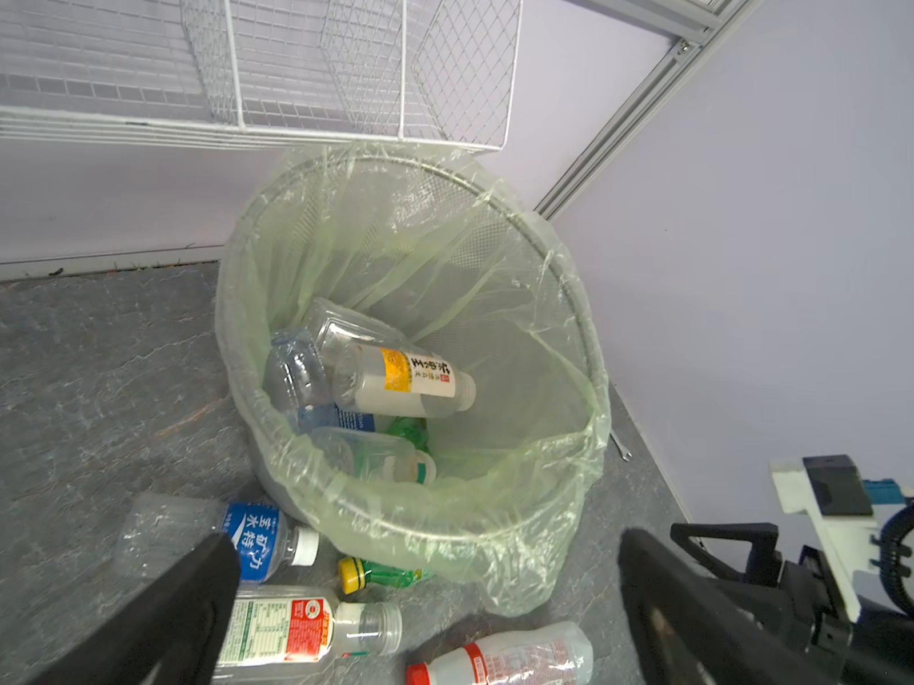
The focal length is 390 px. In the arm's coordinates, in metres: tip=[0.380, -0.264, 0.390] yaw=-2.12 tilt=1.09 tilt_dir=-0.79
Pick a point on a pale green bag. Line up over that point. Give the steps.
Pale green bag: pixel (400, 249)
Spot straight below the gripper: (274, 588)
Gap right in the image ≈ 0.046 m
Gap up in the image ≈ 0.245 m
Image right, in the arm's axes = (cos(yaw), sin(yaw)) = (cos(-2.12), sin(-2.12)) = (-0.522, -0.853)
Image up, in the arm's axes = (-sin(yaw), cos(yaw)) = (0.853, -0.522)
Move = gap right × image right + gap up × image up = 0.046 × (-0.522, -0.853) + 0.245 × (0.853, -0.522) = (0.185, -0.167) m
New position = tip + move = (0.380, -0.264) + (0.185, -0.167) = (0.565, -0.431) m
Length of the move = √(0.185² + (-0.167)²) = 0.249 m
Lined up already (within 0.02 m)? 0.249 ≥ 0.02, so no
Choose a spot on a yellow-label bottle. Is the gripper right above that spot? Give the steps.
Yellow-label bottle: pixel (400, 379)
Spot straight below the gripper: (274, 588)
Gap right in the image ≈ 0.067 m
Gap up in the image ≈ 0.147 m
Image right, in the arm's axes = (cos(yaw), sin(yaw)) = (cos(-2.12), sin(-2.12)) = (-0.522, -0.853)
Image up, in the arm's axes = (-sin(yaw), cos(yaw)) = (0.853, -0.522)
Move = gap right × image right + gap up × image up = 0.067 × (-0.522, -0.853) + 0.147 × (0.853, -0.522) = (0.090, -0.134) m
New position = tip + move = (0.380, -0.264) + (0.090, -0.134) = (0.470, -0.398) m
Length of the move = √(0.090² + (-0.134)²) = 0.161 m
Lined up (within 0.02 m)? 0.161 ≥ 0.02, so no
